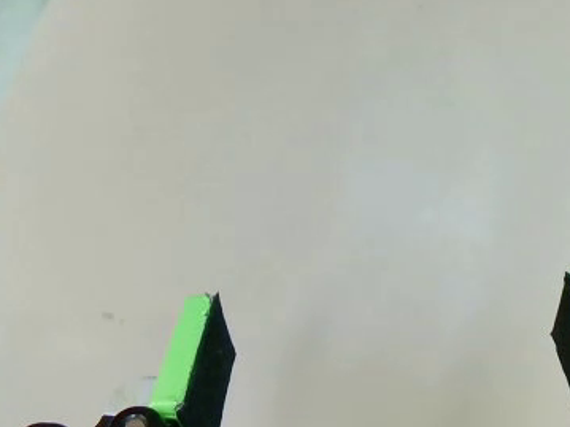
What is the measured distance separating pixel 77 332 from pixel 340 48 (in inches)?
11.16

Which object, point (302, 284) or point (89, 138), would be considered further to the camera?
point (89, 138)

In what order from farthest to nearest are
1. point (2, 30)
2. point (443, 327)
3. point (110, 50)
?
point (2, 30) → point (110, 50) → point (443, 327)

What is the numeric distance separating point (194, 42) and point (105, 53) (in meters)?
0.077

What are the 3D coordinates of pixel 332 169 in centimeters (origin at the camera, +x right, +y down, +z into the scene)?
(3.2, -3.0, 38.7)

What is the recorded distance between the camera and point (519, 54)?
37.4 cm

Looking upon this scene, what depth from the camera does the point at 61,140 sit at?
434mm

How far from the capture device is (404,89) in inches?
15.20

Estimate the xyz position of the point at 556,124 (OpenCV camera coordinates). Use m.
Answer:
(0.186, -0.059, 0.361)

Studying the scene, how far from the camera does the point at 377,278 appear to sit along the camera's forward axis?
1.213 ft

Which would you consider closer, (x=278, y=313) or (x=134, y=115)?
(x=278, y=313)

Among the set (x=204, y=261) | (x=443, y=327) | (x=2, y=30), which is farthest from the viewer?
(x=2, y=30)

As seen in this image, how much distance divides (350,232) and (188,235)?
4.42 inches

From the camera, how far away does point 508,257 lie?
13.97 inches

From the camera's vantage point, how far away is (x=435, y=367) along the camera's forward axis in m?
0.353

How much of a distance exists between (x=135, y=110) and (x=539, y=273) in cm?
31.1

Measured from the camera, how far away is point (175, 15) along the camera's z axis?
0.431 meters

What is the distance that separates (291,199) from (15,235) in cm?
22.5

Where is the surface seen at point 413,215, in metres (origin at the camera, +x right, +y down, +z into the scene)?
(0.084, 0.002, 0.371)

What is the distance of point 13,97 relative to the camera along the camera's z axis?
0.451 metres

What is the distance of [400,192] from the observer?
0.375 meters

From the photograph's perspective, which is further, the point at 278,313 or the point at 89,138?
the point at 89,138

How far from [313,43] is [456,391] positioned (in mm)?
261
